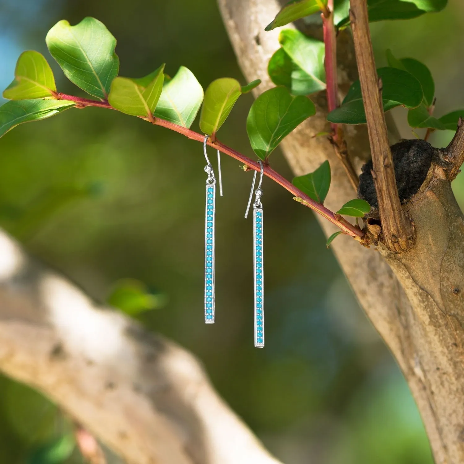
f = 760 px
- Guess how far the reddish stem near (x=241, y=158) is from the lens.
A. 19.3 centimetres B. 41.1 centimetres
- A. 19.3 centimetres
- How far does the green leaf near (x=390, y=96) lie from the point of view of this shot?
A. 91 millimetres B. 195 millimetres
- B. 195 millimetres
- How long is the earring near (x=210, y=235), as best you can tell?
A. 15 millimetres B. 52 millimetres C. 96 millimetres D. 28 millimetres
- B. 52 millimetres
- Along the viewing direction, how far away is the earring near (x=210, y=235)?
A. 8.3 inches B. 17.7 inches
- A. 8.3 inches
